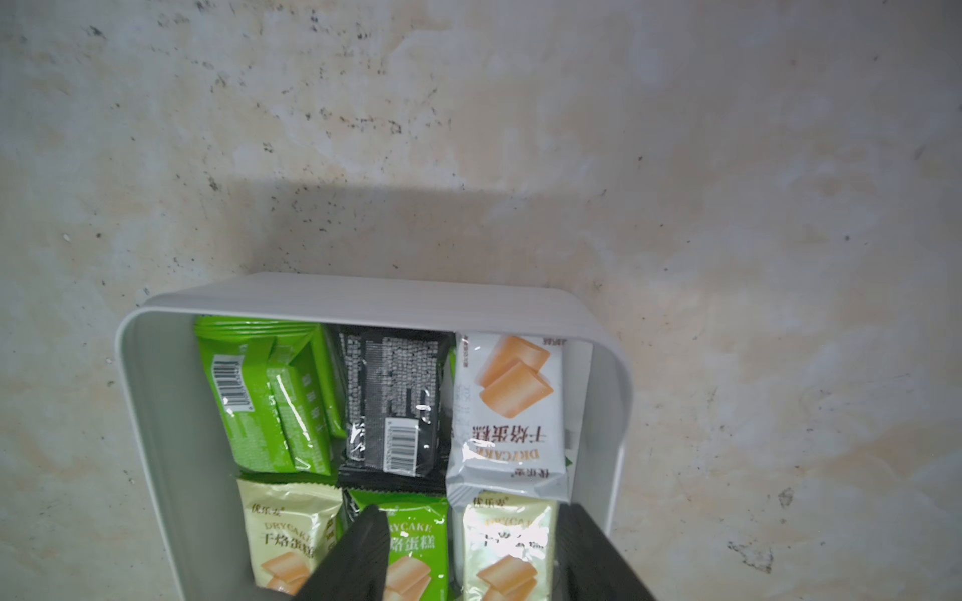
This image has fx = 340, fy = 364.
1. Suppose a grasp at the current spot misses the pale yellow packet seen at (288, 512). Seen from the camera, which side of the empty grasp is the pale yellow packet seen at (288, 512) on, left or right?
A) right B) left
B
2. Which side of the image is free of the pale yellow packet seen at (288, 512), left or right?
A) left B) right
B
